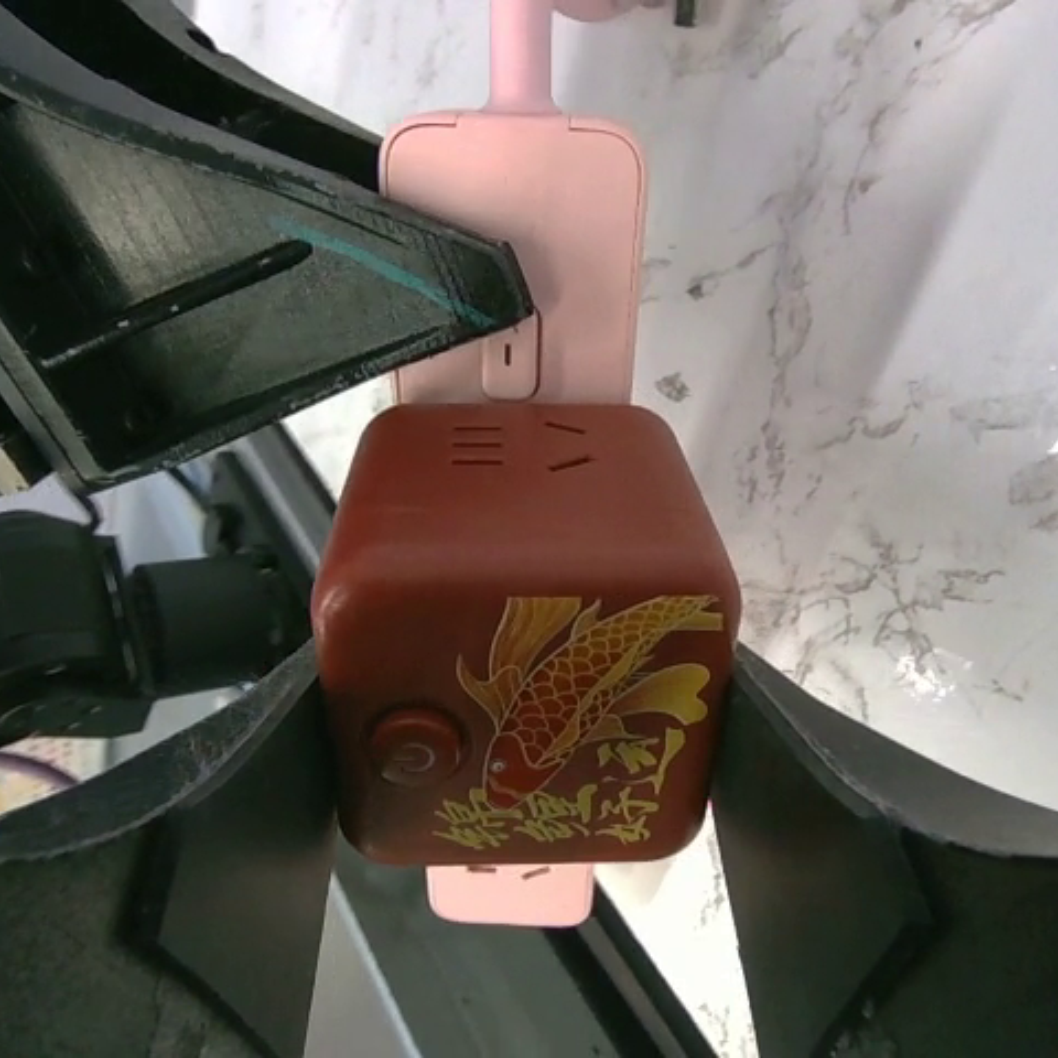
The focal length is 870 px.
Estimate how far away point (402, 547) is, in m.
0.111
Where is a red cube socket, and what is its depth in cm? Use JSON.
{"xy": [527, 607], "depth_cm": 10.9}
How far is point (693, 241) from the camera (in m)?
0.212
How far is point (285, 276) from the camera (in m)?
0.141
